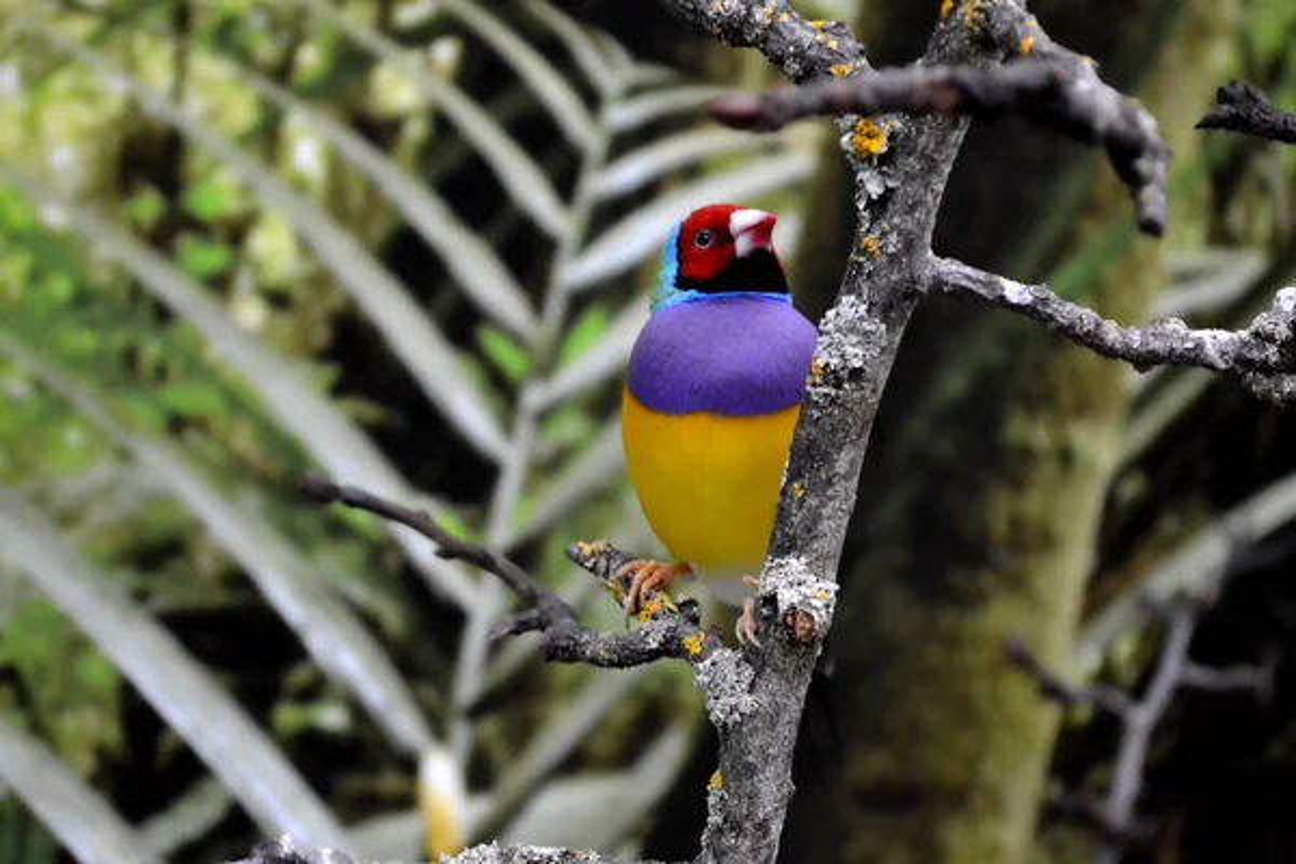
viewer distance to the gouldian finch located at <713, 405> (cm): 47.4
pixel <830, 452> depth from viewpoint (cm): 37.0
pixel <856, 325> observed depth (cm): 36.3
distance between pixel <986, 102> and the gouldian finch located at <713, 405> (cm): 19.4
